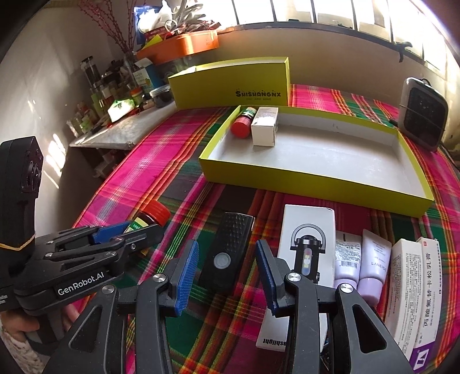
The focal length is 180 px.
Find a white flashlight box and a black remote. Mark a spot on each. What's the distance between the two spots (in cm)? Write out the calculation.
White flashlight box: pixel (307, 230), depth ~ 11.7 cm
Black remote: pixel (227, 250), depth ~ 12.9 cm
Offset across the image ~ 6.0 cm
Depth offset = 12.9 - 11.7 = 1.2 cm
Straight-line distance = sqrt(offset across the image**2 + depth offset**2) = sqrt(6.0**2 + 1.2**2) = 6.1 cm
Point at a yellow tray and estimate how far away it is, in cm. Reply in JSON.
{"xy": [302, 175], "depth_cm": 14.9}
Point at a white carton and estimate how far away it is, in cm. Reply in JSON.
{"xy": [264, 126], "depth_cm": 20.8}
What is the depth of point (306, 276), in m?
0.097
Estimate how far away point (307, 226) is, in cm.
11.9
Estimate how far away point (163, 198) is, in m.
0.209
